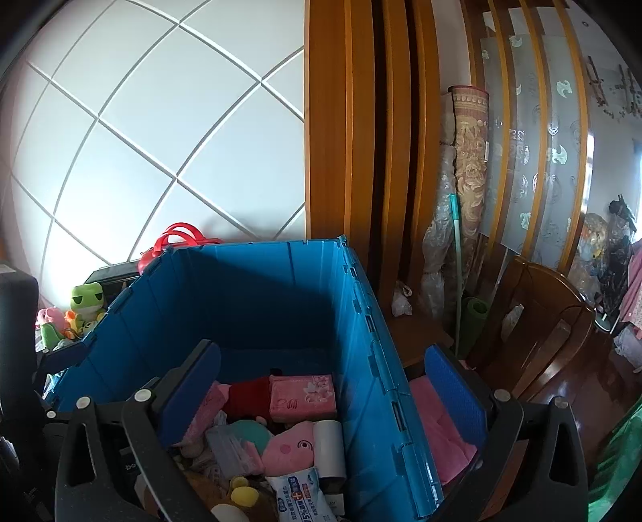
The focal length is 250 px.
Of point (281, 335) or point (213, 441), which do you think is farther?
point (281, 335)

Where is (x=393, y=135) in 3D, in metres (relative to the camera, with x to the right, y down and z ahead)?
(0.231, -0.434, 0.677)

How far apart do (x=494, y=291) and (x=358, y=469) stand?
1268mm

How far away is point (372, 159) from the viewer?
0.696 m

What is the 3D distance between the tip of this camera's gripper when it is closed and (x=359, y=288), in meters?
0.203

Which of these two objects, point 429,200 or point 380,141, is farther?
point 429,200

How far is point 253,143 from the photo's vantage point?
699 millimetres

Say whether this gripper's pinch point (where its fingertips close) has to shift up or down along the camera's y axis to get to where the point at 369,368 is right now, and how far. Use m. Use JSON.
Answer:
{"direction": "down", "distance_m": 0.060}

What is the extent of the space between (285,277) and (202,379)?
44.5 centimetres

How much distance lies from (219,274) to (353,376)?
14.54 inches

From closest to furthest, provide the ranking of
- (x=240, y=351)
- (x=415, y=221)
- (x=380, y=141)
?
(x=240, y=351), (x=380, y=141), (x=415, y=221)

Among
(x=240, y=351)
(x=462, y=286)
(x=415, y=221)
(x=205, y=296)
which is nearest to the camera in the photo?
(x=205, y=296)

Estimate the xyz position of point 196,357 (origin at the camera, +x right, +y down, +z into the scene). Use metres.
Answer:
(-0.051, 0.035, 0.087)

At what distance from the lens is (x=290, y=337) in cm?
59.2

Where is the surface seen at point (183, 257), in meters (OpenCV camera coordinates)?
(-0.308, -0.031, 0.495)

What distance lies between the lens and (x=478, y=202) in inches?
34.62

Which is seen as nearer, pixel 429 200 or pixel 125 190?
pixel 125 190

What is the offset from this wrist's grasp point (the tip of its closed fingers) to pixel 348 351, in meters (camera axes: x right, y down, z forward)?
(0.038, 0.077, 0.209)

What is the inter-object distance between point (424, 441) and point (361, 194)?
2.329ft

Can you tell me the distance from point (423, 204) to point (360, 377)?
0.765 m

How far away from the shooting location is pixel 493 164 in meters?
0.890

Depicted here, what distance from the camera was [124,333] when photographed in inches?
11.22

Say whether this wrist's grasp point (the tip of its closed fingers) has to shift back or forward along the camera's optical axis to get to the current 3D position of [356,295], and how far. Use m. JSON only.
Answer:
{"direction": "forward", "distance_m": 0.195}

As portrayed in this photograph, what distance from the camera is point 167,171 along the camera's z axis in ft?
2.091

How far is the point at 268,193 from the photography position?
31.20 inches

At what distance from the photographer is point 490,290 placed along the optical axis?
1.111 metres

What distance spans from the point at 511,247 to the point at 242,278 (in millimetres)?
1217
